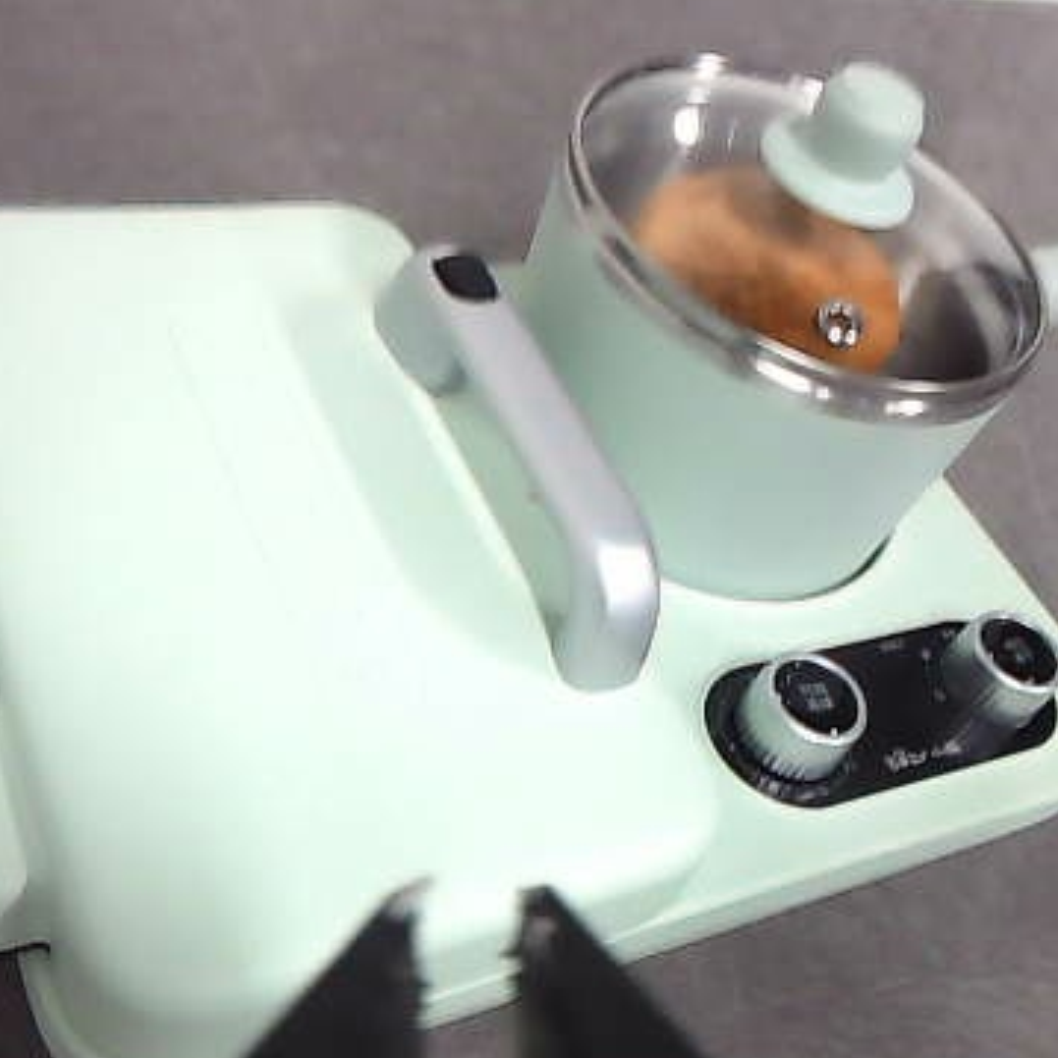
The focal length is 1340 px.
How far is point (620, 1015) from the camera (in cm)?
9.4
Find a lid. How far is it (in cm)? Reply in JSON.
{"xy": [782, 213], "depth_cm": 40.2}
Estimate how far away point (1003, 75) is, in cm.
87.9
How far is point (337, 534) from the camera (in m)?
0.361
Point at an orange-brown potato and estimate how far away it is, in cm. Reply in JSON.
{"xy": [761, 272], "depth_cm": 40.1}
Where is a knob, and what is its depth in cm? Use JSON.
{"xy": [800, 705], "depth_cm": 38.7}
